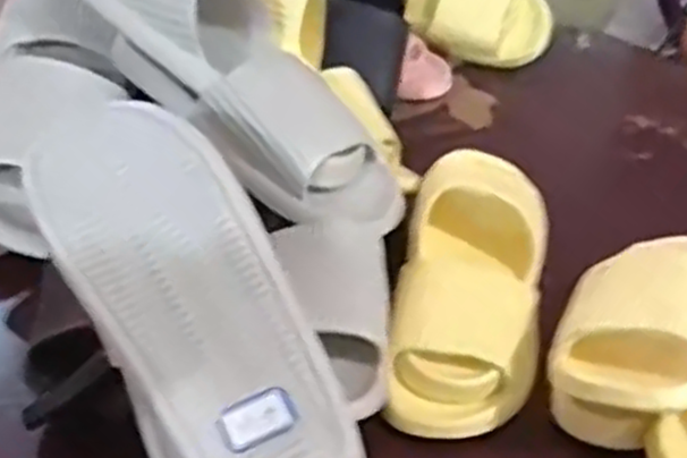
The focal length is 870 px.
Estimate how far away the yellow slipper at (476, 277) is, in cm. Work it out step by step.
Edge pixels: (474, 149), (453, 442)
True size across the view ~ 21.8 cm
Size in pixels = sqrt((474 - 453)**2 + (442 - 149)**2) = 294 px
Depth = focal length * true size / size in pixels = 870 * 21.8 / 294 = 64.5 cm
